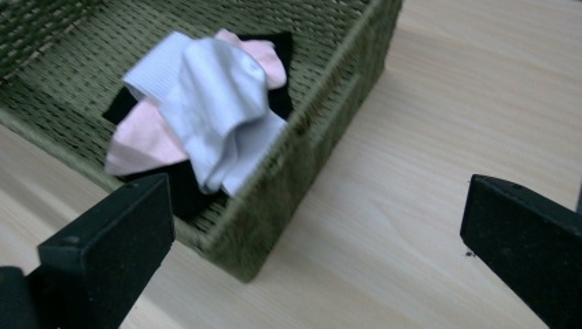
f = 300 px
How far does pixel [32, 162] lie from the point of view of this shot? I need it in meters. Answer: ~0.304 meters
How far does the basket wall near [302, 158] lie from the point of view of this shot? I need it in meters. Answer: ~0.195 meters
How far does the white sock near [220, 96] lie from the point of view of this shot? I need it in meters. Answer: ~0.232 meters
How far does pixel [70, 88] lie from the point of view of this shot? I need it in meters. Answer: ~0.340 meters
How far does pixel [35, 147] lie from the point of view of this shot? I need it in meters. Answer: ~0.312 meters
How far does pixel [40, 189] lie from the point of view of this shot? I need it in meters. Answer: ~0.290 meters
